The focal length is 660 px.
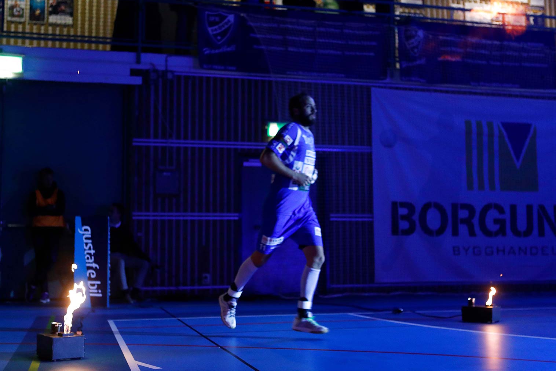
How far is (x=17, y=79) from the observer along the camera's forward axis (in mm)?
10903

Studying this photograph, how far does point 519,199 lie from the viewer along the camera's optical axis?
12.6 m

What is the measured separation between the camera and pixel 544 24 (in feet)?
51.0

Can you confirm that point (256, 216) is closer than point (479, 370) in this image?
No

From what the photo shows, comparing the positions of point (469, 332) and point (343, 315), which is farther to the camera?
point (343, 315)

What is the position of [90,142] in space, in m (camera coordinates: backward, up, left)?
(-11.31, 0.73, 3.21)

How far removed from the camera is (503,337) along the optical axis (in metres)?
5.75

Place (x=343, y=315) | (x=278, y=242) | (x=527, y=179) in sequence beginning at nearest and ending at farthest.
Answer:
(x=278, y=242), (x=343, y=315), (x=527, y=179)

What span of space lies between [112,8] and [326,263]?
658cm

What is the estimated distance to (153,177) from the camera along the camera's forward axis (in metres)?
11.3

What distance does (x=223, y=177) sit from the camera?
459 inches

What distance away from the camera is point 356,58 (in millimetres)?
12002

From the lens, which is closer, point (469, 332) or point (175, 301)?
point (469, 332)

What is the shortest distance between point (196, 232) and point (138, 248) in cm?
118

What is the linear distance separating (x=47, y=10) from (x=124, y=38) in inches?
104

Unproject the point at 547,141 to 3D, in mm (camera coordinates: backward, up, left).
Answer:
(-12862, 848, -5220)

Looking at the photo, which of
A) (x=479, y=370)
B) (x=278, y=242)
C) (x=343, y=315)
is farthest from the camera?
(x=343, y=315)

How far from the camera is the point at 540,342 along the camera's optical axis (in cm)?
543

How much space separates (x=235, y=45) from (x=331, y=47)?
5.67ft

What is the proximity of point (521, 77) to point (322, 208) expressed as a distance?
4.66 m

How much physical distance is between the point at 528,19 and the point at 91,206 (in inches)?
441

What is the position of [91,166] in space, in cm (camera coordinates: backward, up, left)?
(-1127, 32, 319)

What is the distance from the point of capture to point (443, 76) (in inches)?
489
